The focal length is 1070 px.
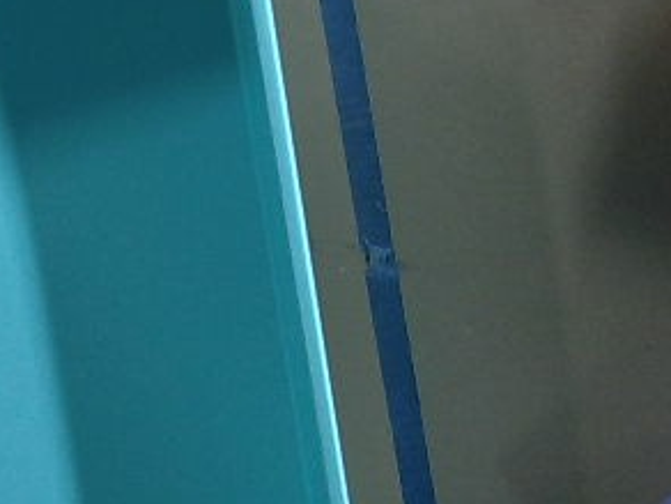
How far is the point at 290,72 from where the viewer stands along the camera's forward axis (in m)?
0.324

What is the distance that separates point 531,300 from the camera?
0.337m

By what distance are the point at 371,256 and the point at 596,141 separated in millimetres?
75

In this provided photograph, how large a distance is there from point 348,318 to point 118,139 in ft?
0.296

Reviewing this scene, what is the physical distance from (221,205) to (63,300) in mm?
58

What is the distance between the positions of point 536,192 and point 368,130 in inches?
2.12

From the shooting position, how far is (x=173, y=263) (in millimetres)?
330

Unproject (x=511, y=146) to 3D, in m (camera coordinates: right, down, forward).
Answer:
(0.052, -0.032, 0.330)

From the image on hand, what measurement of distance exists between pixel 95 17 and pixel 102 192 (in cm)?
5.4

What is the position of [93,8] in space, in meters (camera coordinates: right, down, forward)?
(-0.073, -0.074, 0.317)

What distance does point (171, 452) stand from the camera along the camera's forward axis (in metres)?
0.338

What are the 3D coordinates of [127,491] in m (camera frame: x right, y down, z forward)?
(-0.066, 0.076, 0.339)

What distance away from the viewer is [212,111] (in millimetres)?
324

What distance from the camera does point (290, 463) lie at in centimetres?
34.1

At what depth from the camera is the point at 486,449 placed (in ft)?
1.127

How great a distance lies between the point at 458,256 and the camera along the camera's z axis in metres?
0.334

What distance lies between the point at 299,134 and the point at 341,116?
14mm

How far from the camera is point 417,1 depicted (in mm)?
323
